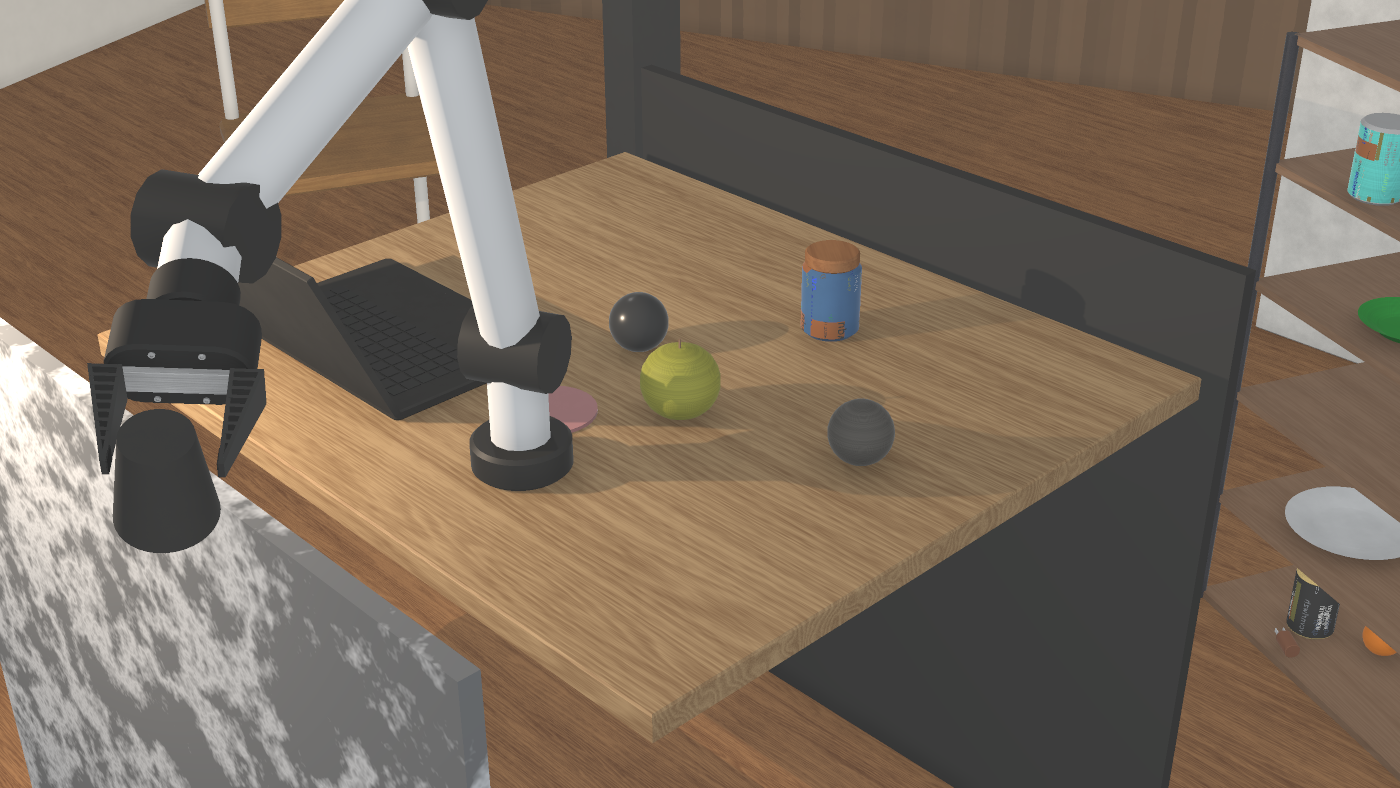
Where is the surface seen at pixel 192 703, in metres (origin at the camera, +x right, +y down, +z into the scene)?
(-0.472, 0.288, 1.608)

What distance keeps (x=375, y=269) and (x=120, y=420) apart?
0.909 m

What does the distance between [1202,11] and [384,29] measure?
3.999 m

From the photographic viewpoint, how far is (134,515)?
1145 millimetres

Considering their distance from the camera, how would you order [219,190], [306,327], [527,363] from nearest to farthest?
[219,190]
[527,363]
[306,327]

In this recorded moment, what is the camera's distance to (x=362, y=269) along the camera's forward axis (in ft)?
6.872

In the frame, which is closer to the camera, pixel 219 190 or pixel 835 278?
pixel 219 190

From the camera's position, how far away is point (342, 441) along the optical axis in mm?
1764

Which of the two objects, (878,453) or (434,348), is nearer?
(878,453)

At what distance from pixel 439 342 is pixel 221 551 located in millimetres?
542

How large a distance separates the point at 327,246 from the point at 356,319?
7.338 feet

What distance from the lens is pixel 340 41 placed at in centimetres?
132.9

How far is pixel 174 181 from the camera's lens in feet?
4.310

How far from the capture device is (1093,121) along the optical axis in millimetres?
4860

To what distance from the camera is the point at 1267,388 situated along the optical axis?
8.882 feet

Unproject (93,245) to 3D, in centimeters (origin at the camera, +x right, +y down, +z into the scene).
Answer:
(-145.5, -35.6, 414.9)

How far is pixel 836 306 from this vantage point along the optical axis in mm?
1923
